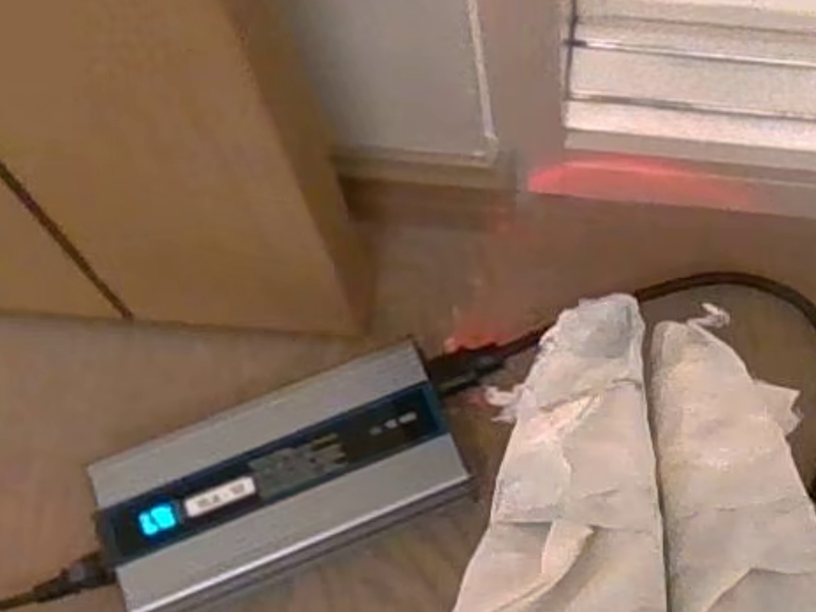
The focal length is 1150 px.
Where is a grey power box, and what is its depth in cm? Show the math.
Pixel: (322, 461)
Edges: (105, 553), (443, 419)
Size in the image = √((443 - 105)² + (553 - 419)²) = 364 px
Real size ≈ 21.9 cm
Distance from the camera = focal length × real size / size in the image = 1150 × 21.9 / 364 = 69.2 cm
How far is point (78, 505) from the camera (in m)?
0.76
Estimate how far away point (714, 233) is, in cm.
81.3
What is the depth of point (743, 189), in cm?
79.7
